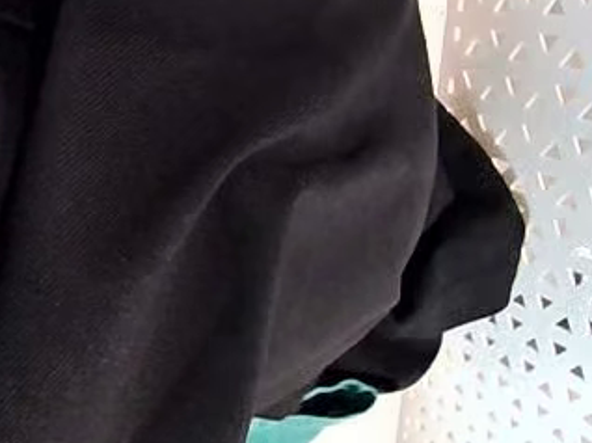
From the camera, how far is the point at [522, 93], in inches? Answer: 7.6
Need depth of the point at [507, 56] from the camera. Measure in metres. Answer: 0.196
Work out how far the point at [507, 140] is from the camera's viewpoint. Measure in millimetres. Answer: 203
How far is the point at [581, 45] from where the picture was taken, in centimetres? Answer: 17.2
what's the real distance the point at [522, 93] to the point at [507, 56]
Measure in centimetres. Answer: 1.4
